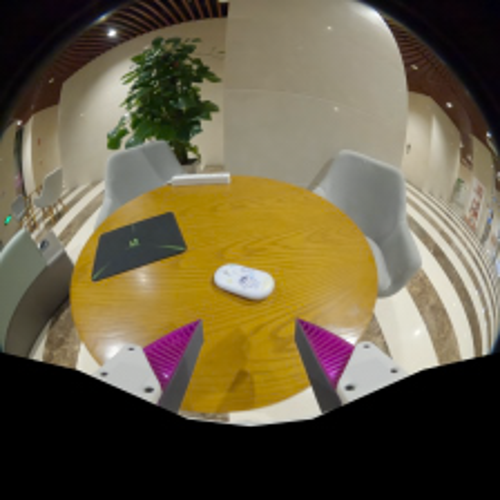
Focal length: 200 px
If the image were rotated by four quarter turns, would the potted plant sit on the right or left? left
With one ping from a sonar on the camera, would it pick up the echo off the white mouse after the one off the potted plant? no
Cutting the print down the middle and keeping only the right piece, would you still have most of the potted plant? no
